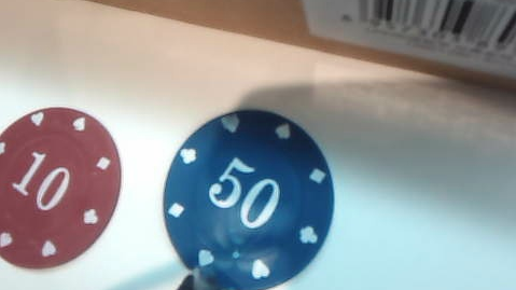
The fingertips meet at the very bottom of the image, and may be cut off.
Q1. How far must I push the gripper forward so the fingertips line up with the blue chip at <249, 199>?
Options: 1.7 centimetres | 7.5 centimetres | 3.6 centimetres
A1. 1.7 centimetres

